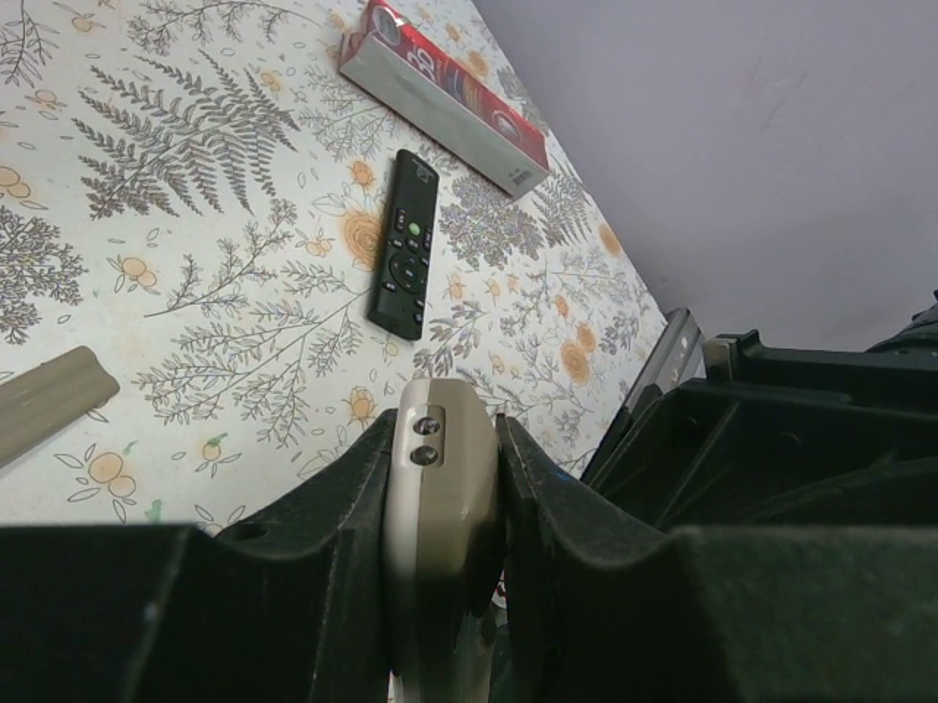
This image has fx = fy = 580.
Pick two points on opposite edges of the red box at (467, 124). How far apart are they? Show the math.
Physical size: about 19.2 cm
Edges: (358, 32), (537, 183)
Size in pixels = sqrt((537 - 358)^2 + (183 - 32)^2) = 234 px
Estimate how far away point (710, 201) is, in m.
0.656
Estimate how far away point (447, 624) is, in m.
0.097
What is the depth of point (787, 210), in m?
0.622
